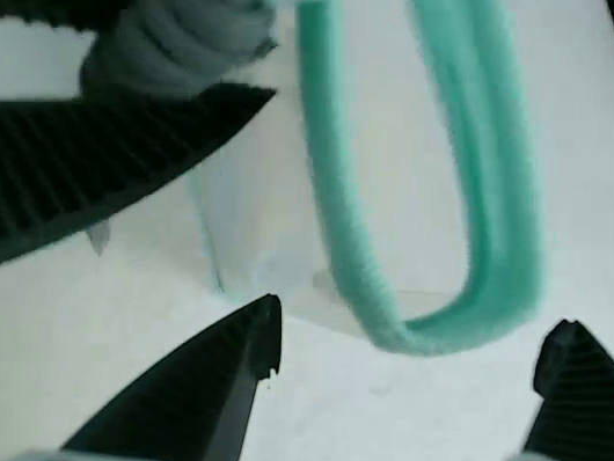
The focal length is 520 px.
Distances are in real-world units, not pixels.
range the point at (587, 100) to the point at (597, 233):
0.093 m.
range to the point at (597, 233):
0.370 m.
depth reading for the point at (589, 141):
0.373 m.
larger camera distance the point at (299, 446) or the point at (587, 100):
The point at (587, 100).
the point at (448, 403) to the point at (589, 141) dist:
0.205 m.
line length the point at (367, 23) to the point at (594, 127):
0.181 m.
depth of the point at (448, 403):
0.325 m.
